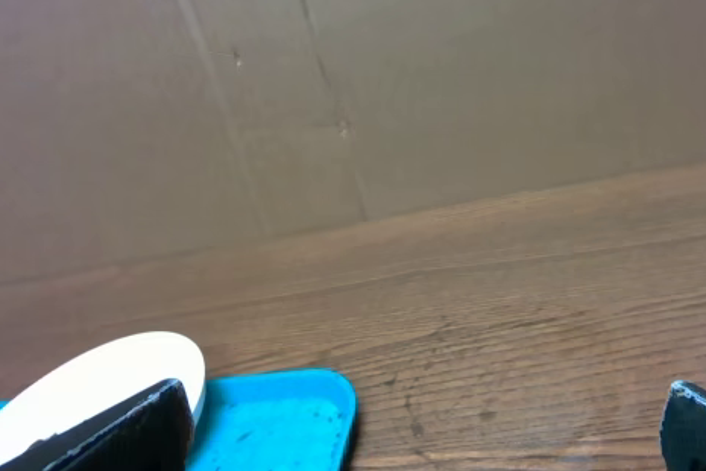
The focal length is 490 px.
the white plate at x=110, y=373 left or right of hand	Left
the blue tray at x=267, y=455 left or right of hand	Left
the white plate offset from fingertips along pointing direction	25.3 centimetres
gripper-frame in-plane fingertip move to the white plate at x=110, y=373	26.9 centimetres left, 21.6 centimetres down
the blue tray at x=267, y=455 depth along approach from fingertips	16.4 centimetres
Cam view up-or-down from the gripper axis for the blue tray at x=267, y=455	Down
